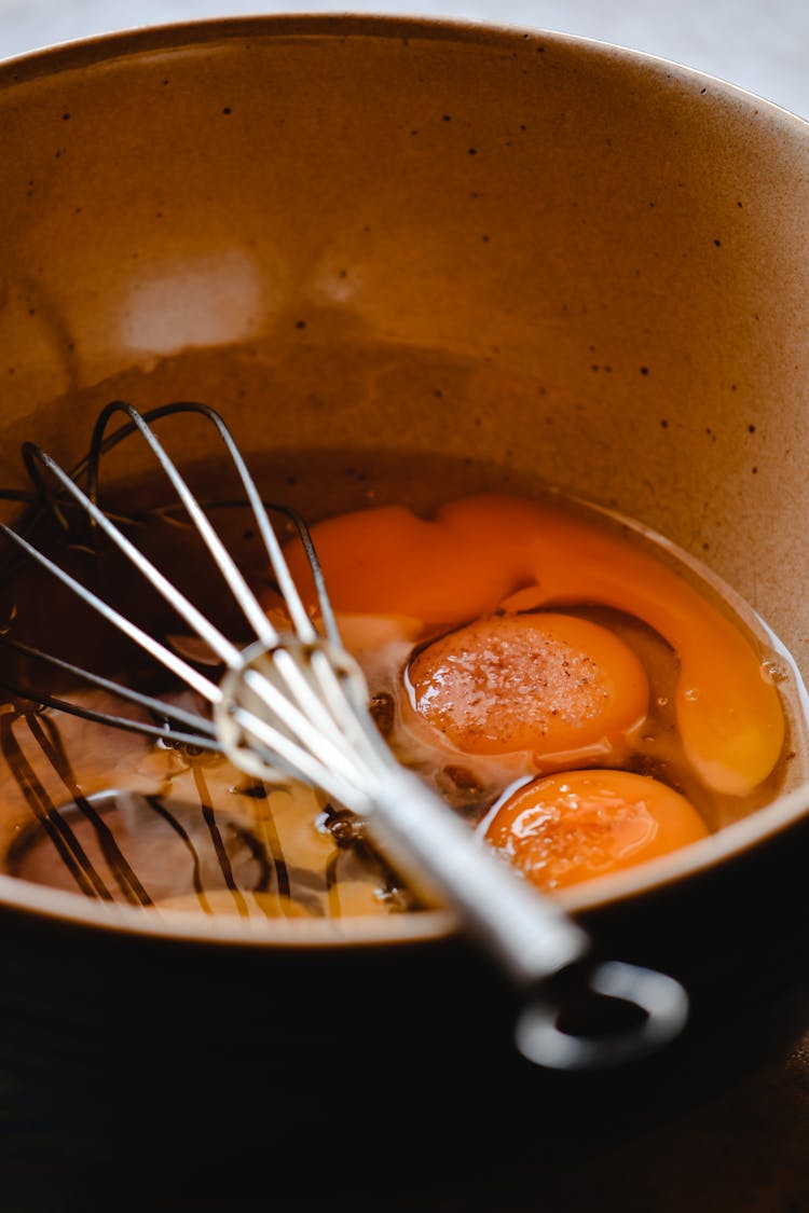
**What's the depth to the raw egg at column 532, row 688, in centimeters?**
34.6 cm.

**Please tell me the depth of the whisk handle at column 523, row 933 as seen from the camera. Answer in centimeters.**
20.8 cm.

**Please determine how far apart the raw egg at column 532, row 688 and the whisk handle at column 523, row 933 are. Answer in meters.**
0.141 m.

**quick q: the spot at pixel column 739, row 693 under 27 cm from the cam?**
No.

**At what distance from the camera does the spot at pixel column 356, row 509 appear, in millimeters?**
393 mm.

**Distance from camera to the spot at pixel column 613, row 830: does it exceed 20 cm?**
Yes.

